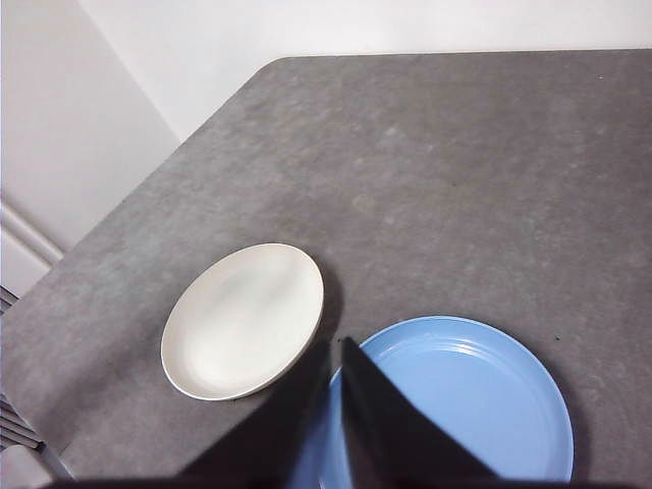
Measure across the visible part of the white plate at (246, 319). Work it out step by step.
Actual size ≈ 19.8 cm
Opposite edges: (177, 388), (309, 257)
Size in pixels = sqrt((309 - 177)^2 + (388 - 257)^2) = 186 px
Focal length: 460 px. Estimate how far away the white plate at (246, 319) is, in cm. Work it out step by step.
Depth = focal length * actual size / size in pixels = 460 * 19.8 / 186 = 49.0 cm
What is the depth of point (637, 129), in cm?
51.8
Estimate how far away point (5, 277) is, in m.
1.24
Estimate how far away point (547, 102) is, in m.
0.60
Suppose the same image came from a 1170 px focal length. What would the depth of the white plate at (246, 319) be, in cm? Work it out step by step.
Depth = focal length * actual size / size in pixels = 1170 * 19.8 / 186 = 124.5 cm
